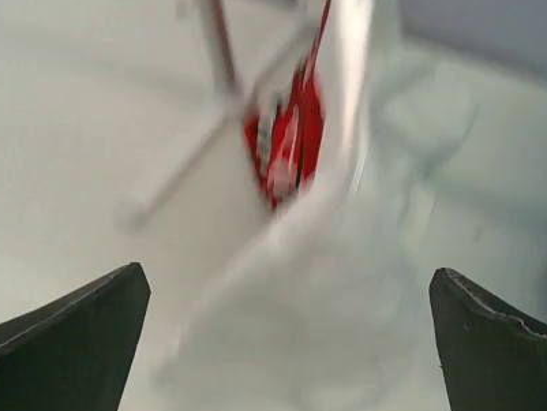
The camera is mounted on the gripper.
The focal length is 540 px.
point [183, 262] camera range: 0.517 m
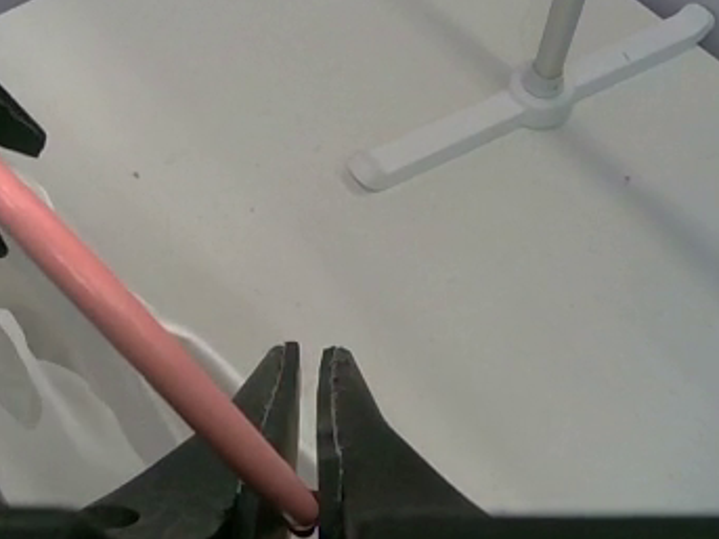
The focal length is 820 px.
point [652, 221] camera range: 0.664 m
